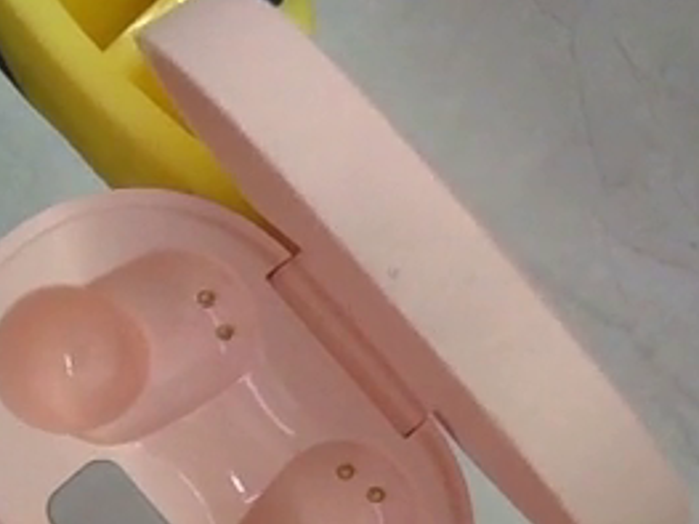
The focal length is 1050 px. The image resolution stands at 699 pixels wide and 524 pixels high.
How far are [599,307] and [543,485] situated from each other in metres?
0.297

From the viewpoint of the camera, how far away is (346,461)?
100 mm

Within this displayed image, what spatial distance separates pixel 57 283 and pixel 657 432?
0.916 feet

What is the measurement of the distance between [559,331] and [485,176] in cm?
31.5

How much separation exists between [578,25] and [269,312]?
316 millimetres

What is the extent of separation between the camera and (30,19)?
102mm

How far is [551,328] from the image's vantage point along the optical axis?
0.068 metres

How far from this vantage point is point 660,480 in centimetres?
7.2

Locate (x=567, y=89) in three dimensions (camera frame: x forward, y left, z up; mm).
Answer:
(383, -79, 62)

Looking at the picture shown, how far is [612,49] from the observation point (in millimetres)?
384

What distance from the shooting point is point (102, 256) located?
0.332 ft

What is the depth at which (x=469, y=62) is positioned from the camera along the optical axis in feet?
1.291

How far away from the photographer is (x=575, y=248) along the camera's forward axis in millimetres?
365

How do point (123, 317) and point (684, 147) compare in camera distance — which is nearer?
point (123, 317)

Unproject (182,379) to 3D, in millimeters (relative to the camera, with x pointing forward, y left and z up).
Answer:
(102, 16, -12)

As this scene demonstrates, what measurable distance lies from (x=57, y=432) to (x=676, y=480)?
0.057 metres

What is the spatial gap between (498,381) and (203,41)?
0.104ft

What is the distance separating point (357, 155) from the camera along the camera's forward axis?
0.070 meters

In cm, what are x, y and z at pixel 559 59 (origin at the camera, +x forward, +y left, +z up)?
(38.7, -7.7, 7.3)
